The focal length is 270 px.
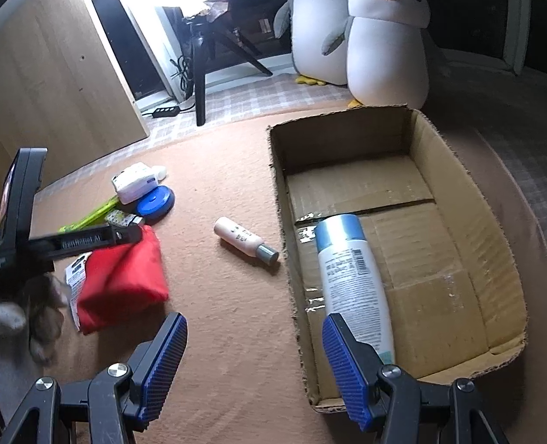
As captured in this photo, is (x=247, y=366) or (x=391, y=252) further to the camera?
(x=391, y=252)

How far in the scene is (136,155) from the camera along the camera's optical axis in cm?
41.4

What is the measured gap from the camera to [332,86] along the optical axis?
423 millimetres

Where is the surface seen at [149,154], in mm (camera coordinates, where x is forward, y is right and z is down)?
(405, -205, -117)

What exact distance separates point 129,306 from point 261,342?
12.4cm

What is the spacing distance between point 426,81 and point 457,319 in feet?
0.953

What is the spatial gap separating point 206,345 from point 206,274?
0.070 m

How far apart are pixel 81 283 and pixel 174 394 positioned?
20.1 cm

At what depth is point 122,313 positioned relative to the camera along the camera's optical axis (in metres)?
0.211

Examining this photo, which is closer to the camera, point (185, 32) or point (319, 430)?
point (319, 430)

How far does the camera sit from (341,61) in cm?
35.9

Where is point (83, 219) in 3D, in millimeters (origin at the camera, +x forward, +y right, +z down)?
(327, -282, -10)

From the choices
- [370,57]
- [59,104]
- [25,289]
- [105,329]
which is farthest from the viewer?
[59,104]

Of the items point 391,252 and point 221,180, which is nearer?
point 391,252

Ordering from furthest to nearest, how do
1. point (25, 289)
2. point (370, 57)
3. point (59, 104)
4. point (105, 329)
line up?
point (59, 104) > point (370, 57) > point (105, 329) > point (25, 289)

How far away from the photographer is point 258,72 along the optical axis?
49.6cm

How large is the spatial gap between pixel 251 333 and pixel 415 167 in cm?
24.9

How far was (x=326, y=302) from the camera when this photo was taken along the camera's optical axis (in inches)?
7.51

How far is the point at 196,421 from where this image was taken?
6.80 inches

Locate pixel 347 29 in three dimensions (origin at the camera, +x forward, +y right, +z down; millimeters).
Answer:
(279, 102, -258)

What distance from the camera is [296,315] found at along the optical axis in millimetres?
151

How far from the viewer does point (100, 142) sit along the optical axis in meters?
0.435

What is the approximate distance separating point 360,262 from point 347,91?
1.098ft
